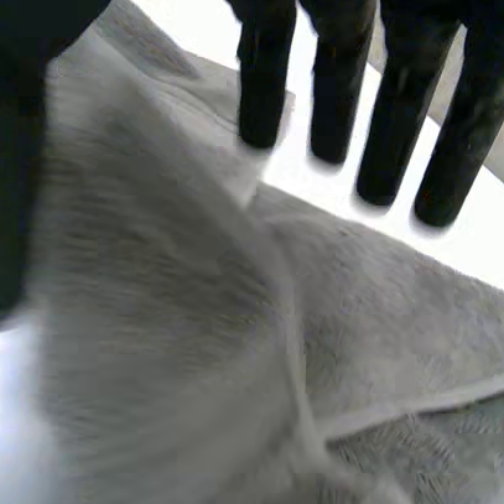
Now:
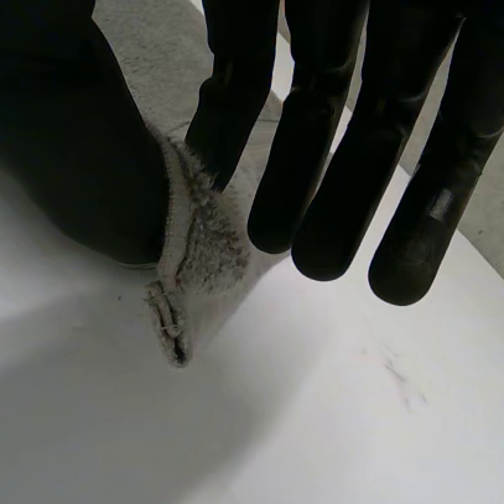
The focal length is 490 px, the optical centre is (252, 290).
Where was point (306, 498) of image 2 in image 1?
out of view
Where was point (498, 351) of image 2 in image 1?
out of view
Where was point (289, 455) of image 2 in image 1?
out of view
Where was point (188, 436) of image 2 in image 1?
out of view
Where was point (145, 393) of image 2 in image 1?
out of view
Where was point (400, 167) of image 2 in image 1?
out of view
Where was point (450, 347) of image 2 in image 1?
out of view
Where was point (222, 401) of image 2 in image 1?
out of view
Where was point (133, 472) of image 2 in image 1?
out of view
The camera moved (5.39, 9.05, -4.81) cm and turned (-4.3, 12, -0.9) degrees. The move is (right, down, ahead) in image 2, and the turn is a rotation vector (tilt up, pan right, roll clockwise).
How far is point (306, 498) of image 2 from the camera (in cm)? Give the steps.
Same point in image 1: out of view, so can't triangulate
Depth by eye ≈ 20.2 cm
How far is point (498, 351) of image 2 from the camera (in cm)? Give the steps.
Same point in image 1: out of view, so can't triangulate
Depth by eye ≈ 44.3 cm
